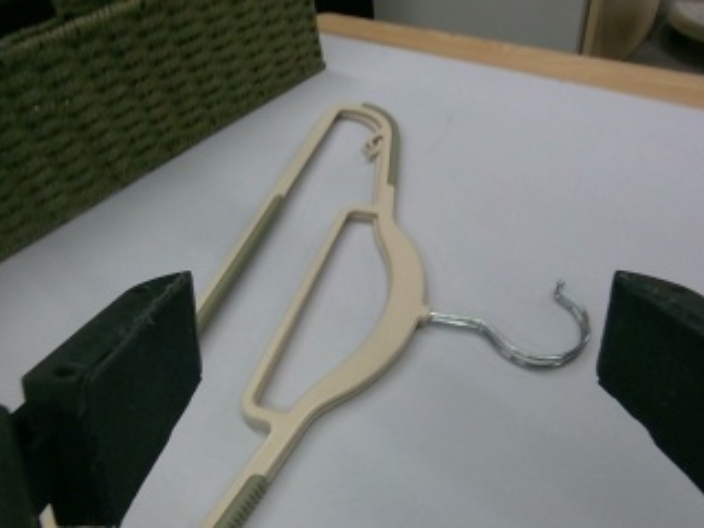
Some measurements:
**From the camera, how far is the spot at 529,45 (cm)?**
Approximately 142.6 cm

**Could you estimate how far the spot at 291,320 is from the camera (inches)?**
Approximately 10.3 in

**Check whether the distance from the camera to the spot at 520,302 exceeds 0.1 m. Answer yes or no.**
Yes

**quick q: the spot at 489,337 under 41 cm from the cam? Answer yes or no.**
Yes

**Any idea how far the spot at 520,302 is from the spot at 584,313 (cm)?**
Approximately 3.1 cm

